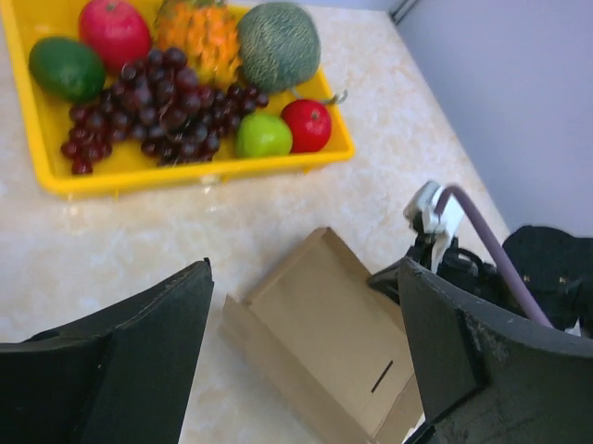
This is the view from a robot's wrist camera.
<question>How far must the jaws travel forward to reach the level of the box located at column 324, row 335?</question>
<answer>4.1 inches</answer>
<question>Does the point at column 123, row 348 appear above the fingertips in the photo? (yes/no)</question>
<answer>No</answer>
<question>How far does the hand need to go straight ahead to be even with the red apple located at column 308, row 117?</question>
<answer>13.0 inches</answer>
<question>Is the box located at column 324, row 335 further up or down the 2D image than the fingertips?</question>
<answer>Down</answer>
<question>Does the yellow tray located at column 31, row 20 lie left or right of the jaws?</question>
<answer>Left</answer>
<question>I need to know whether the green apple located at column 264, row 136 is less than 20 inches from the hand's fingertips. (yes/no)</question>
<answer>Yes</answer>
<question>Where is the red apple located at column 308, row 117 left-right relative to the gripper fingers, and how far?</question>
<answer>Right 0.2 inches</answer>
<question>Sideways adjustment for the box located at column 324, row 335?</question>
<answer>Right 1.1 inches</answer>
